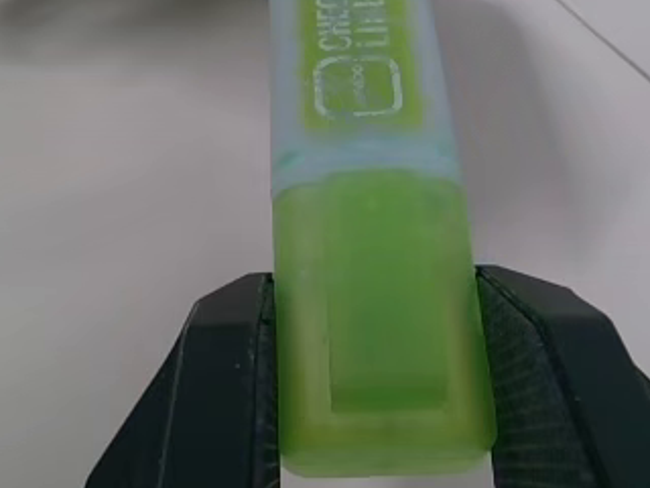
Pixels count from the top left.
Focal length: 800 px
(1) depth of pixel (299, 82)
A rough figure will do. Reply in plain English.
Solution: Maybe 107 millimeters.
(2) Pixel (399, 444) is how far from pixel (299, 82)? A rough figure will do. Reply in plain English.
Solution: About 50 millimeters.
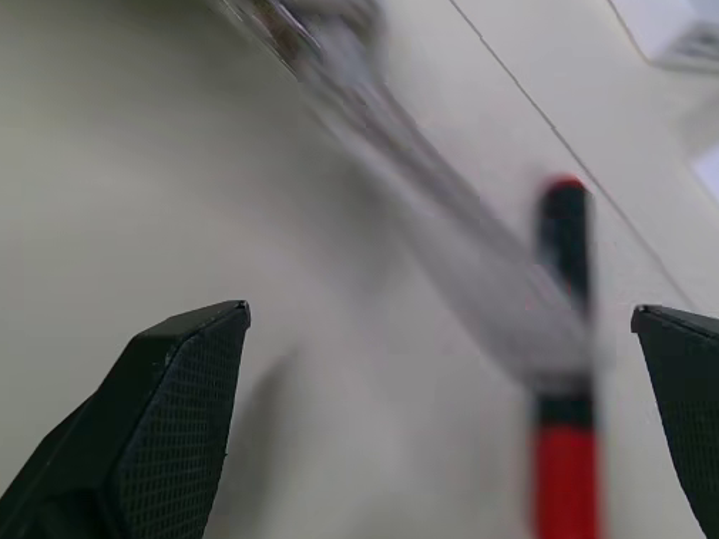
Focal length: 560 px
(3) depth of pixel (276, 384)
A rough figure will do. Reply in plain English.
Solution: Maybe 126 millimeters.
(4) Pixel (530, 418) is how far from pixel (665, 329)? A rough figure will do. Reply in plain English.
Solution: About 79 millimeters.
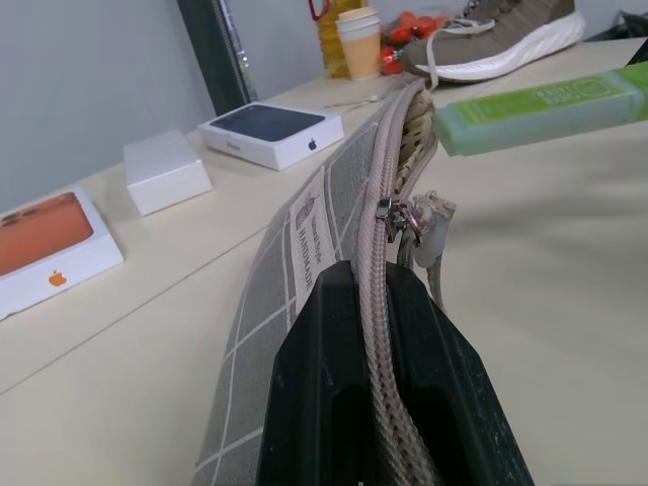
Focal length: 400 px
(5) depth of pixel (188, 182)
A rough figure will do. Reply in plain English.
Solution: Maybe 382 millimeters.
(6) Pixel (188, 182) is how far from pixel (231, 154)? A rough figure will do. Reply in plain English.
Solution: About 88 millimeters.
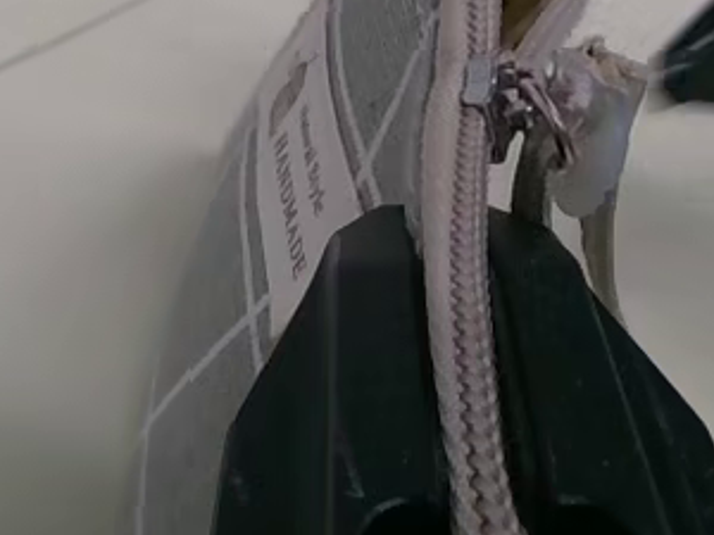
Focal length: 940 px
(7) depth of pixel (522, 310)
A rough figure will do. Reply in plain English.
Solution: Maybe 70 millimeters.
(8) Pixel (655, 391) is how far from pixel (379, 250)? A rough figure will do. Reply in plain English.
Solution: About 23 millimeters.
